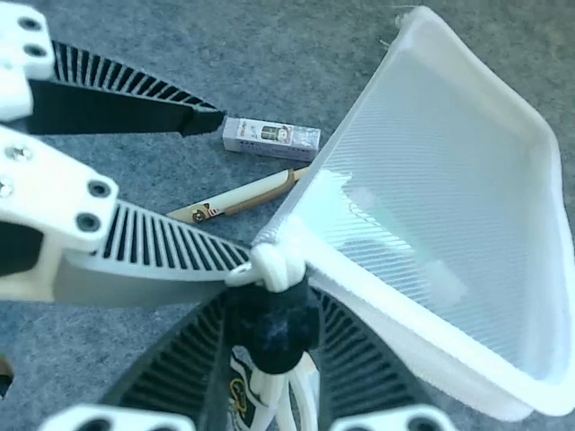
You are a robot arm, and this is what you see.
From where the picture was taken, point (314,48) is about 30.0 cm away.
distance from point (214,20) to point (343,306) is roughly 26.9 cm
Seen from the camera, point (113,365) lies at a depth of 20.3 cm.
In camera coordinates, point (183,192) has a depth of 24.6 cm.
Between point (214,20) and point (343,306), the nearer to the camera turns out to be point (343,306).
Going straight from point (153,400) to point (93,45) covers 28.5 cm.
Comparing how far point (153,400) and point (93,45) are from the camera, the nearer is point (153,400).
